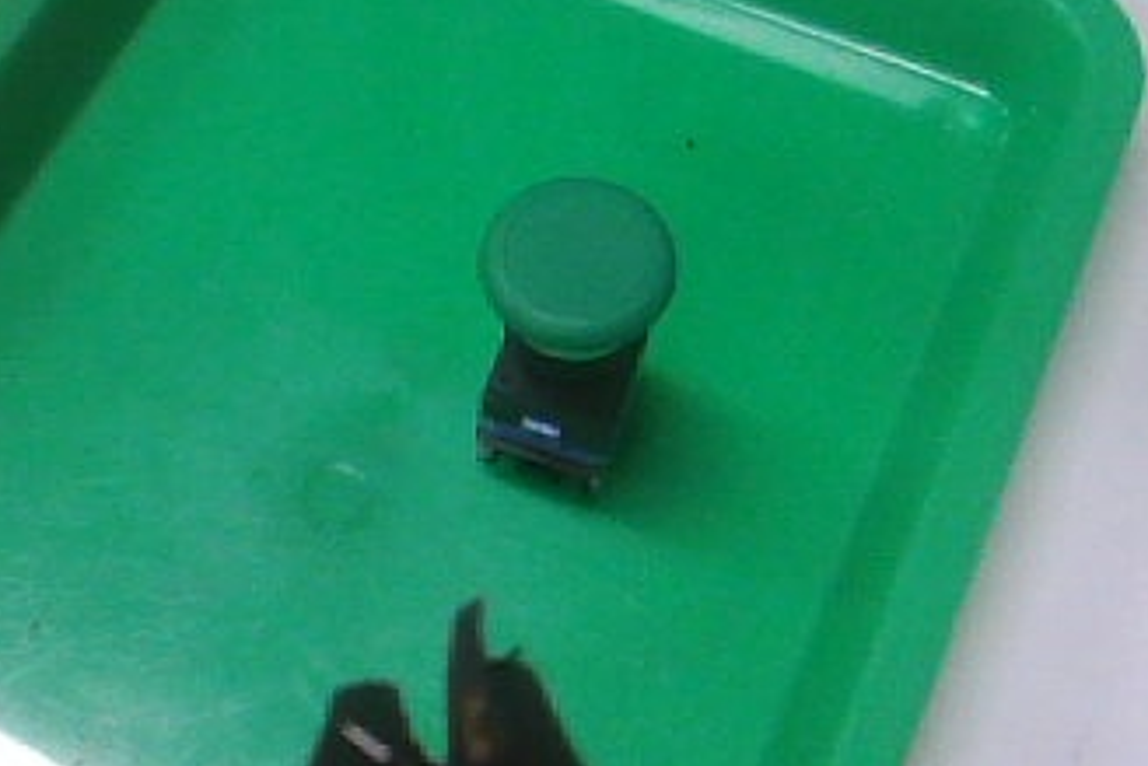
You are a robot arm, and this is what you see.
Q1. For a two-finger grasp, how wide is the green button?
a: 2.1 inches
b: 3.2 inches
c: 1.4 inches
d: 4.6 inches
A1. c: 1.4 inches

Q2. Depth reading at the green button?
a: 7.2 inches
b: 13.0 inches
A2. b: 13.0 inches

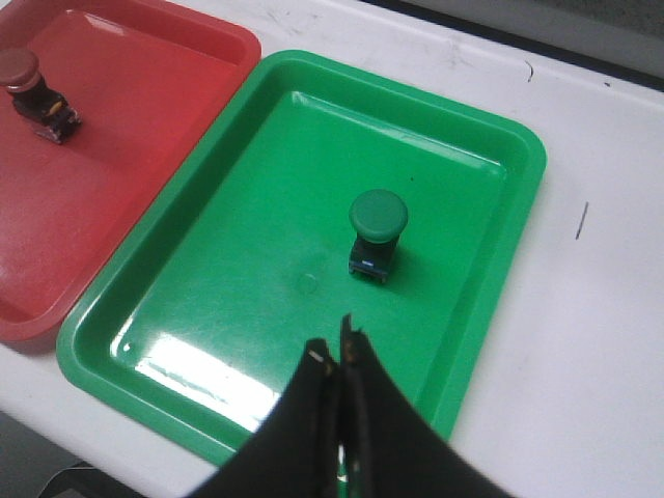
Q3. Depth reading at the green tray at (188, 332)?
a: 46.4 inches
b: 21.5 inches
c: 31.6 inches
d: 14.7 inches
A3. d: 14.7 inches

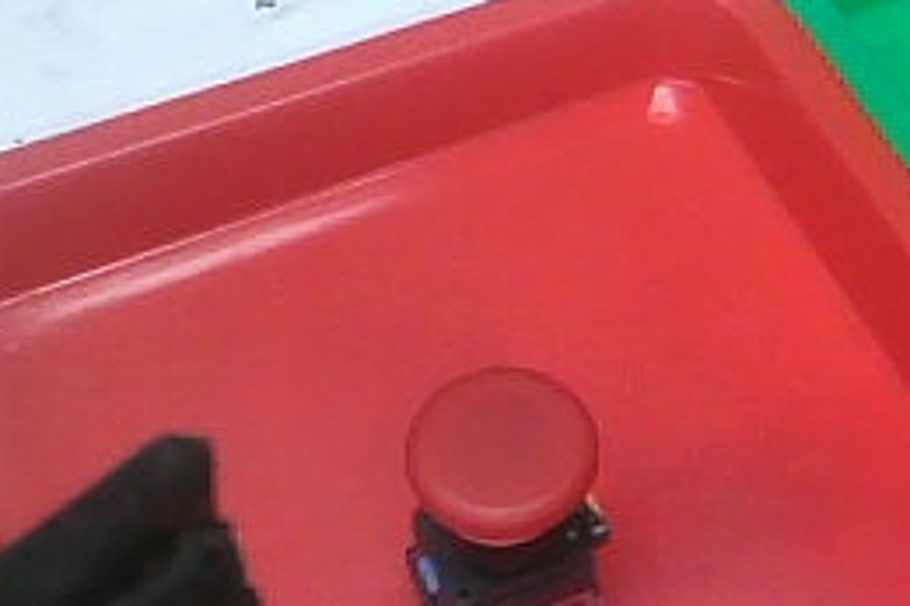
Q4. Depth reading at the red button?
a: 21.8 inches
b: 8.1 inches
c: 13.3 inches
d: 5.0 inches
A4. c: 13.3 inches

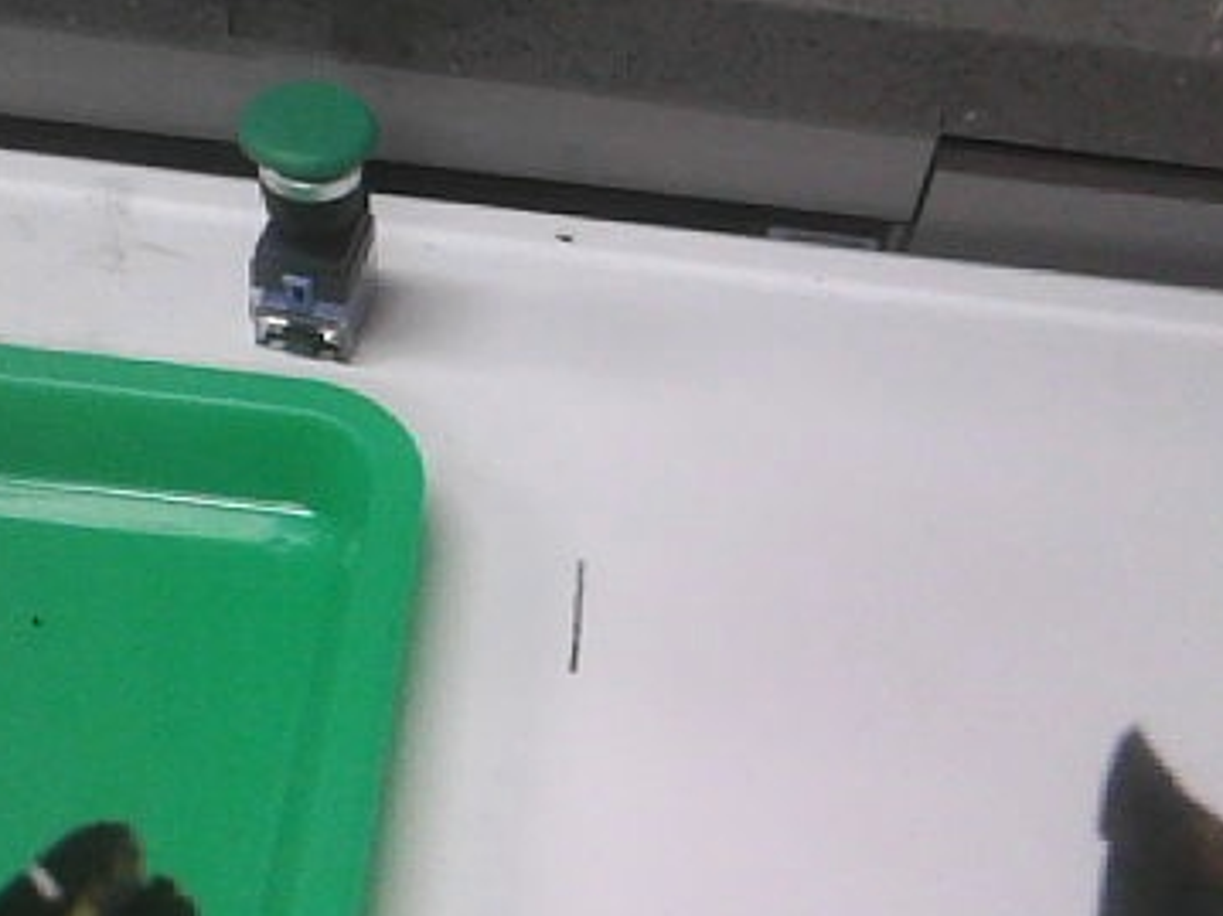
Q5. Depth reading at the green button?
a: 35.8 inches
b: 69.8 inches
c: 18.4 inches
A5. c: 18.4 inches

